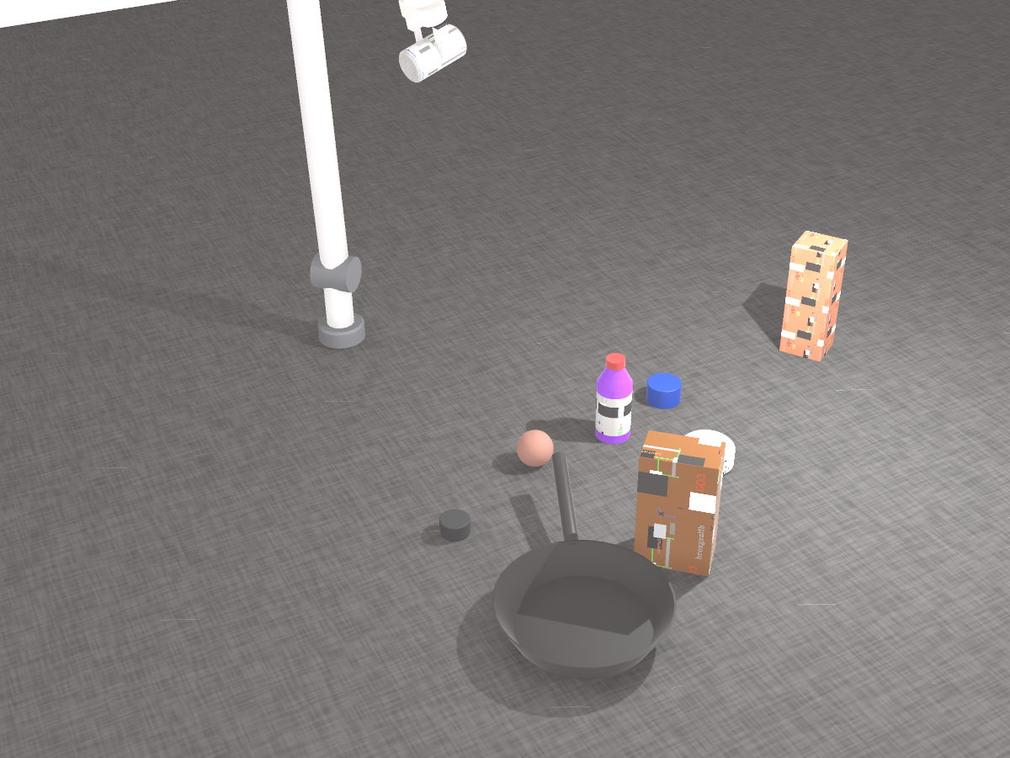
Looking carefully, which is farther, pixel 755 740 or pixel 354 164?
pixel 354 164

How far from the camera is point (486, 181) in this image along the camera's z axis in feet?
9.465

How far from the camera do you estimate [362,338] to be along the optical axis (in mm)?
2318

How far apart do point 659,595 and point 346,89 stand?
2029 mm

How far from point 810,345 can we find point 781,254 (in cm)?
38.6

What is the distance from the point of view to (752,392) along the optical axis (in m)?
2.174

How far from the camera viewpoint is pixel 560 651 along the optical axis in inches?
65.98

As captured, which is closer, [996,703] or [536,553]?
[996,703]

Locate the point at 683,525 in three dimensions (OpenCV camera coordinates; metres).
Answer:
(0.241, 0.197, 1.761)

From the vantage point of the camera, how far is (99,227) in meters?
2.717

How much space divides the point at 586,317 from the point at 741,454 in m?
0.475

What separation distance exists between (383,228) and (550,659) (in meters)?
1.268

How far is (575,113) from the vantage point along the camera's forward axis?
10.537 ft

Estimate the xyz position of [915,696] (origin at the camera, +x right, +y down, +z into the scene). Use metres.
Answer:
(0.506, 0.391, 1.611)

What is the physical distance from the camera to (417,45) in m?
2.475

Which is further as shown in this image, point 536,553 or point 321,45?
point 321,45

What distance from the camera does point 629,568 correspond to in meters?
1.774

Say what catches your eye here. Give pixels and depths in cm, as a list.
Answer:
- can (429, 55): 247.2 cm
- cylinder (454, 525): 185.7 cm
